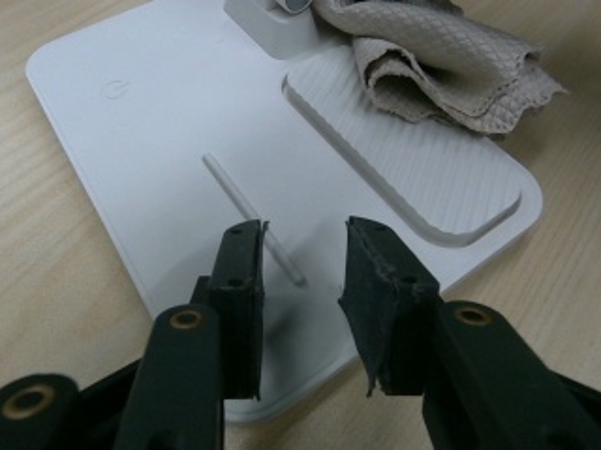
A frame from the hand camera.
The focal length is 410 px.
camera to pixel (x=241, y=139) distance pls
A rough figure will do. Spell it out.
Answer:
fourteen centimetres
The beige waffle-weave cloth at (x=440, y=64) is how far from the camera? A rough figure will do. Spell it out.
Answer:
fourteen centimetres
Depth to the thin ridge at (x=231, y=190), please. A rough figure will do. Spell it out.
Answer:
thirteen centimetres
